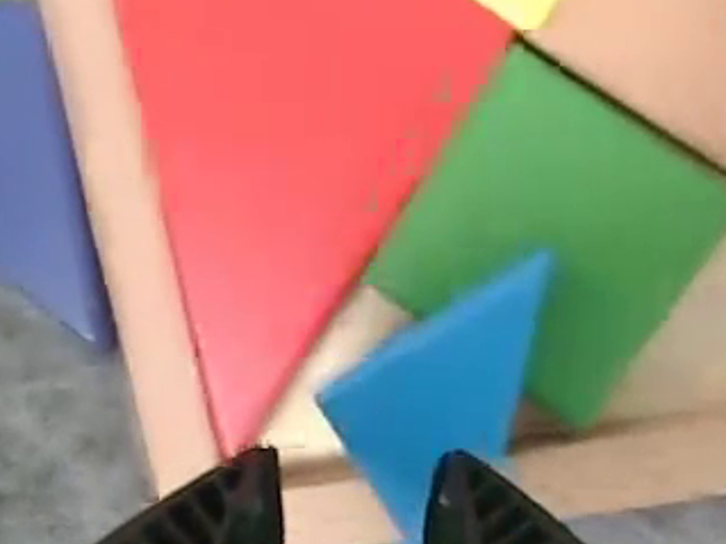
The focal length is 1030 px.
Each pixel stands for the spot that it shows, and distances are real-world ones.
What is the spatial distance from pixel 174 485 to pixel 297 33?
0.216 feet

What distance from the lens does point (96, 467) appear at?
0.520 ft

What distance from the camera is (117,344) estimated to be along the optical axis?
0.498 feet

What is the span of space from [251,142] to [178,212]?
0.56 inches

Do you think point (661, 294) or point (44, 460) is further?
point (44, 460)

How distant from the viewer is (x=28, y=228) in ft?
0.472

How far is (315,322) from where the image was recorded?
0.144 meters

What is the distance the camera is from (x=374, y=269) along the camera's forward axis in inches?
5.58

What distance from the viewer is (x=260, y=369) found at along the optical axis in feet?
0.476

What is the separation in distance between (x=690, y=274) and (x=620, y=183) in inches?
0.59

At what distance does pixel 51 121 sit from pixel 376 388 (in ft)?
0.192

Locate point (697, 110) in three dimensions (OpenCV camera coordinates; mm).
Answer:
(44, -21, 137)

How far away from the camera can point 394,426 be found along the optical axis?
133mm

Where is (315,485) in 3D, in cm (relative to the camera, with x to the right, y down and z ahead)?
(-0.7, 3.1, 14.8)

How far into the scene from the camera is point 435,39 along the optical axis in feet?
0.449

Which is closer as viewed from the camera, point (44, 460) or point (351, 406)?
point (351, 406)

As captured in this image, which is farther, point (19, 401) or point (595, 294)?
point (19, 401)

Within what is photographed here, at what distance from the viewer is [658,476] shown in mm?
145

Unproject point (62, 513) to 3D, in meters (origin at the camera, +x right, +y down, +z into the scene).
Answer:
(-0.047, 0.038, 0.161)

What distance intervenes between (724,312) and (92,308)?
0.287 ft

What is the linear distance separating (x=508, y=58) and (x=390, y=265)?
3.1 centimetres
